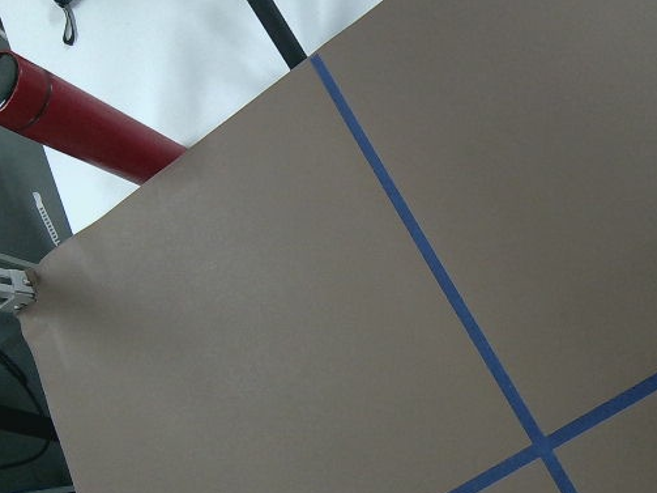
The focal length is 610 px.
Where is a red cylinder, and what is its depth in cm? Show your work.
Location: (42, 107)
Edges: (63, 152), (93, 97)
Apparent size = √((93 - 63)² + (152 - 97)²) = 63 px
Physical size ≈ 6.0 cm
Depth = focal length × physical size / apparent size = 610 × 6.0 / 63 = 58.1 cm
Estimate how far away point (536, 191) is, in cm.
47.5
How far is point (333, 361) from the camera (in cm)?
50.4
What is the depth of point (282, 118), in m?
0.566
